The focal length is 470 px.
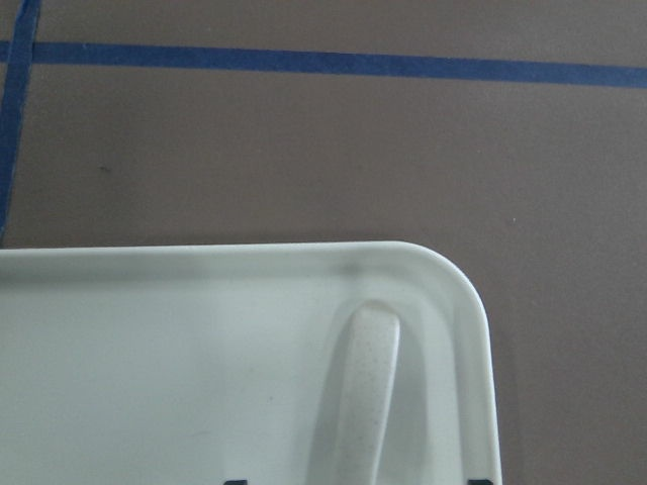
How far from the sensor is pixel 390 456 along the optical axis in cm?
16.9

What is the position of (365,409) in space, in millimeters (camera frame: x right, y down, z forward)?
(15, 60, 171)

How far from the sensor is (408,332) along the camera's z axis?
0.177m

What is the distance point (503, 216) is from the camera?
18.9cm

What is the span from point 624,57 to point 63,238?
0.246m

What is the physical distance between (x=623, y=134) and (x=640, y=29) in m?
0.052

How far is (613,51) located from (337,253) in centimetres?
15.3

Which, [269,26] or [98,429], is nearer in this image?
[98,429]

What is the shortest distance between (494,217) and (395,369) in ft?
0.237

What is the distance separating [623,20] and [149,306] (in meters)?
0.235

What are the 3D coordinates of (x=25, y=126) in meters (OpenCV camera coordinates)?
(-0.120, -0.048, 0.189)

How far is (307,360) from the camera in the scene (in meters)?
0.174

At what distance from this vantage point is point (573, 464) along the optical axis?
173mm

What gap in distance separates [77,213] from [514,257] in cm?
17.2

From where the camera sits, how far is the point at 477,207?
0.189 meters

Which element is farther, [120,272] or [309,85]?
[309,85]

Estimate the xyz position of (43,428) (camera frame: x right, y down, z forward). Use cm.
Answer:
(-10.0, 6.6, 16.7)

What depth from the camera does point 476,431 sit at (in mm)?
171

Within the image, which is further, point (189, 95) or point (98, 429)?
point (189, 95)

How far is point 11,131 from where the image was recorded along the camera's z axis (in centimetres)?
18.9

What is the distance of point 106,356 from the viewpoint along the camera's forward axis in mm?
172
